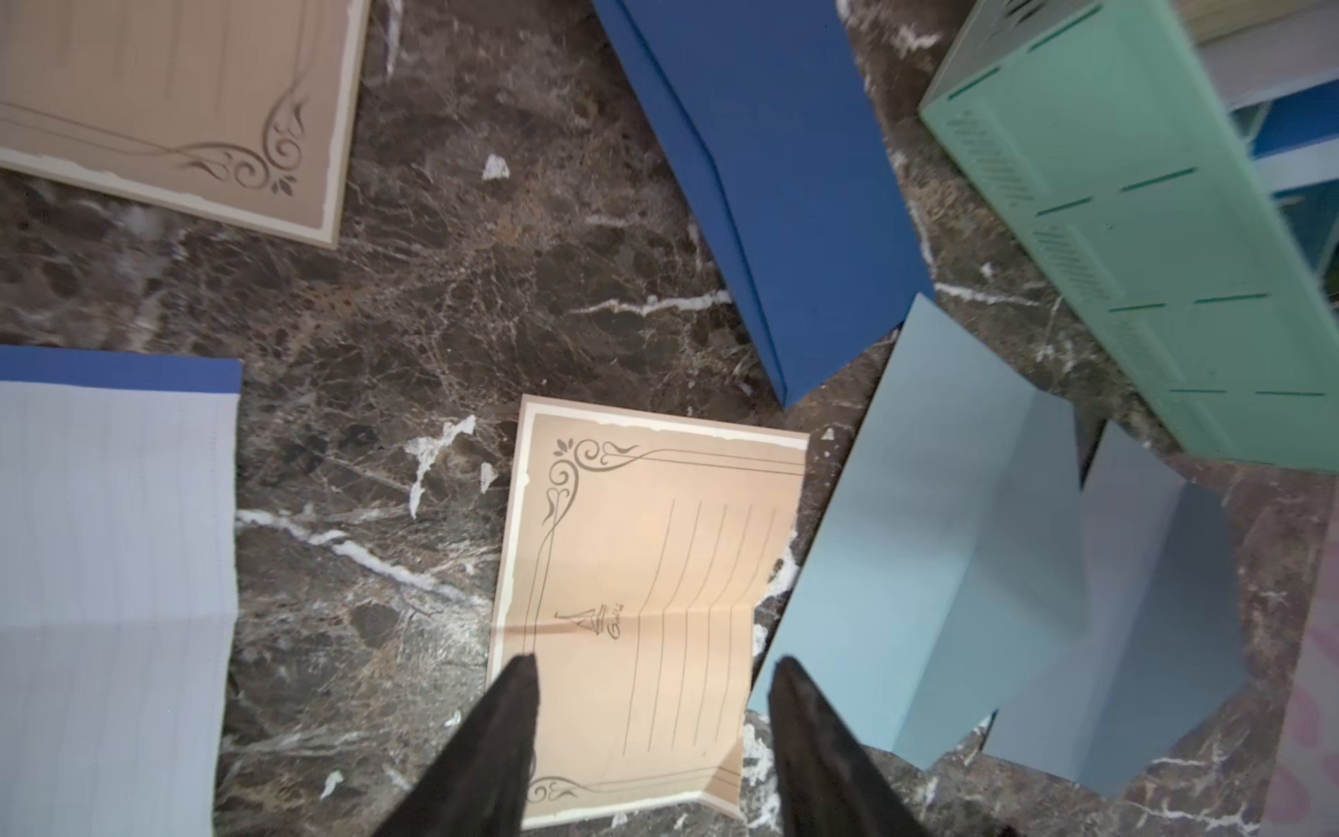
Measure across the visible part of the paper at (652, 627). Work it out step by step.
Physical size ≈ 12.5 cm
Endpoints: (495, 607), (751, 641)
Size in the image = √((751 − 495)² + (641 − 607)²) = 258 px
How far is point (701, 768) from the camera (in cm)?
23.3
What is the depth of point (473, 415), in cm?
18.5
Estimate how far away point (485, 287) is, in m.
0.182
